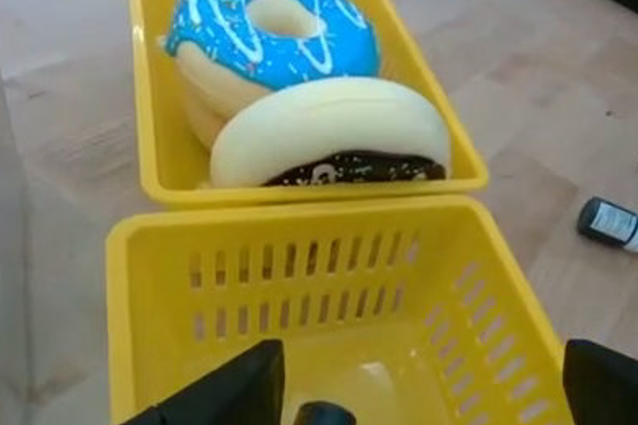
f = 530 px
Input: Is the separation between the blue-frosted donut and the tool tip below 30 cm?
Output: Yes
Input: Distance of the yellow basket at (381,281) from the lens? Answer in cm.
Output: Approx. 18.6 cm
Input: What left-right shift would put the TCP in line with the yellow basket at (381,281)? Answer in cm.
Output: Left 0.8 cm
